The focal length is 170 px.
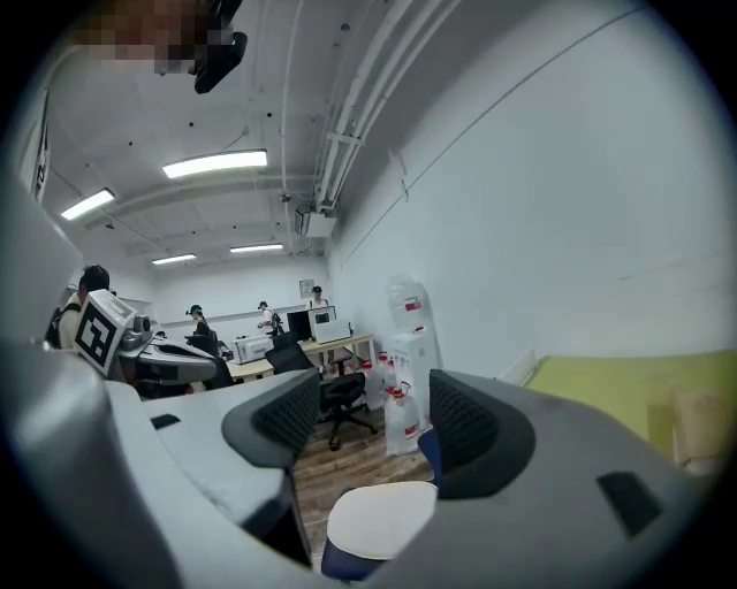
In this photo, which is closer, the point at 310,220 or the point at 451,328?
the point at 451,328

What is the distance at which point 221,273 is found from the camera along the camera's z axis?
187.33 inches

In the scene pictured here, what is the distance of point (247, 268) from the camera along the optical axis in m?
5.093

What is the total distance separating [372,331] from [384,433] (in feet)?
5.364

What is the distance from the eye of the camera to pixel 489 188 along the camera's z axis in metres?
0.849

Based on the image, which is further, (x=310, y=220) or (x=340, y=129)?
(x=310, y=220)

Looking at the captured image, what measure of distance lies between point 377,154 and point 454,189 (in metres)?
1.486

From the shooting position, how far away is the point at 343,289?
167.46 inches

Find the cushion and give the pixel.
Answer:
(381, 518)

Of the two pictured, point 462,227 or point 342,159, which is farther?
point 342,159

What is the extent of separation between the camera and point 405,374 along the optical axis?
148.0 cm

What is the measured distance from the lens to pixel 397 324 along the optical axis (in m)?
1.602

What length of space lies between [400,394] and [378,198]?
221.3 centimetres

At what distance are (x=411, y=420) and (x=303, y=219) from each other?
11.779 ft

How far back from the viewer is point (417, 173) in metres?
1.401

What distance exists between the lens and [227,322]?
15.436ft

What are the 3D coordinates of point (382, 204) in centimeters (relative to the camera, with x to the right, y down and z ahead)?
(17.4, -107.3, 203.9)

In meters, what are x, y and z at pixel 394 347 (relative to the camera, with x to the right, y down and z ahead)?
(0.245, 0.560, 1.614)
